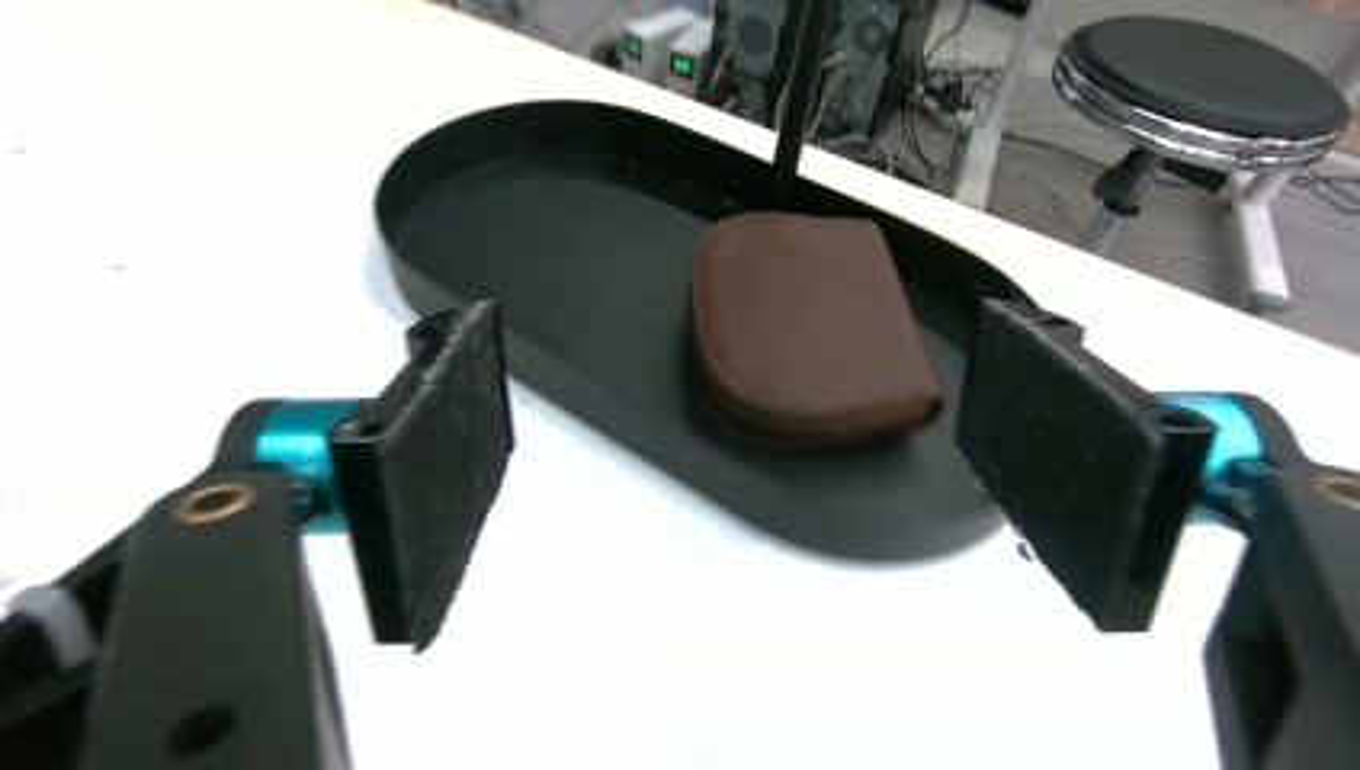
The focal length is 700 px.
breadth of the pouch: 8 cm.
the pouch observed depth: 25 cm.
the tray at pixel x=530, y=206 to the pouch at pixel x=813, y=328 dist: 16 cm.
